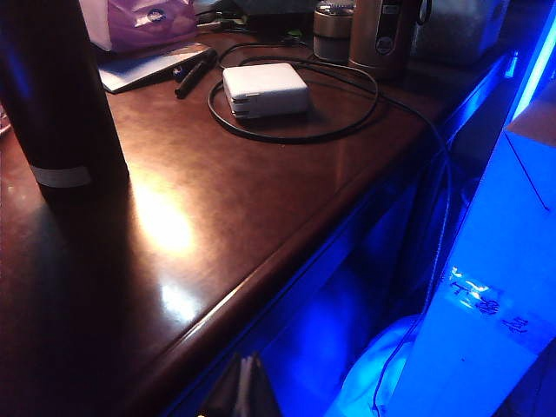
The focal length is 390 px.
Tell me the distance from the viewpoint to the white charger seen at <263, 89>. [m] 0.401 metres or so.
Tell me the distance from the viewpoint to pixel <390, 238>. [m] 0.908 metres or so.
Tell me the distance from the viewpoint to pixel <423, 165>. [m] 0.418 metres or so.
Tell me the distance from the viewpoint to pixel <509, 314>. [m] 0.404 metres or so.
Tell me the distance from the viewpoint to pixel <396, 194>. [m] 0.377 metres or so.
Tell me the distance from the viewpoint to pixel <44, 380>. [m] 0.192 metres or so.
